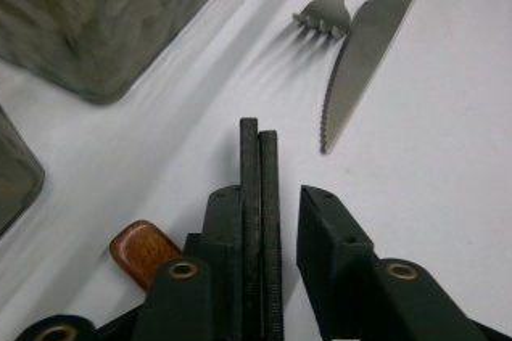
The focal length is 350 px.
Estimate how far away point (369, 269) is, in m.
0.071
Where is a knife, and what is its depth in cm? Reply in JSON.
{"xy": [356, 74], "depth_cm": 15.8}
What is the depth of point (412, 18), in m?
0.180
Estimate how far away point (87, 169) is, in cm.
12.4
